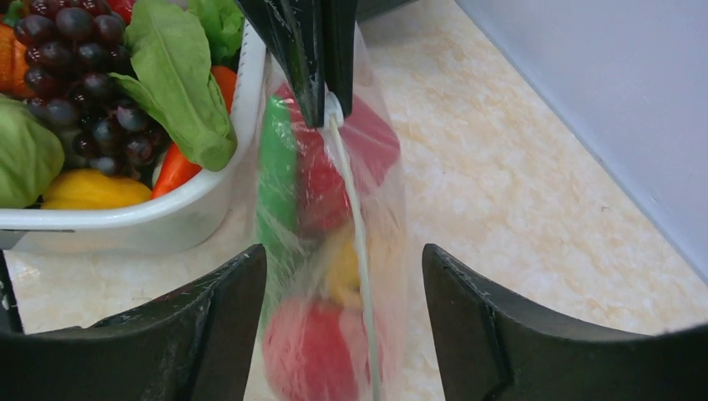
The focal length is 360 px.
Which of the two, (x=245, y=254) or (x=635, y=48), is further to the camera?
(x=635, y=48)

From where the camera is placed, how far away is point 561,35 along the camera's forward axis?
1.798ft

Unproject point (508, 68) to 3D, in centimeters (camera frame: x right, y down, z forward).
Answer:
(25.5, -22.1, 59.2)

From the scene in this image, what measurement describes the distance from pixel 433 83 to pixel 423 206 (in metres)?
0.210

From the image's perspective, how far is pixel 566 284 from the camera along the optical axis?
0.434 meters

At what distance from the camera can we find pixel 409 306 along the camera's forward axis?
38.5 centimetres

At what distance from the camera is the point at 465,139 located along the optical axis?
19.83 inches

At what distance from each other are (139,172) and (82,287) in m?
0.118

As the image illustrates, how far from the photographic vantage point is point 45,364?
0.045 meters

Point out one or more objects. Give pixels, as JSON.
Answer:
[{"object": "long green pod", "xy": [275, 175]}]

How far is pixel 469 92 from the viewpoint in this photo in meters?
0.547

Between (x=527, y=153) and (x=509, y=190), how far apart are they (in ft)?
0.250

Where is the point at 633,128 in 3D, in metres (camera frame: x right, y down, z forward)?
(0.402, -0.108, 0.514)

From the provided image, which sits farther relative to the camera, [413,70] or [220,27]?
[413,70]

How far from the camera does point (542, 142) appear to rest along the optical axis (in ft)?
1.746

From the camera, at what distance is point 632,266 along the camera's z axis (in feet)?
1.530

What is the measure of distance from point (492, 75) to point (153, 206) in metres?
0.533
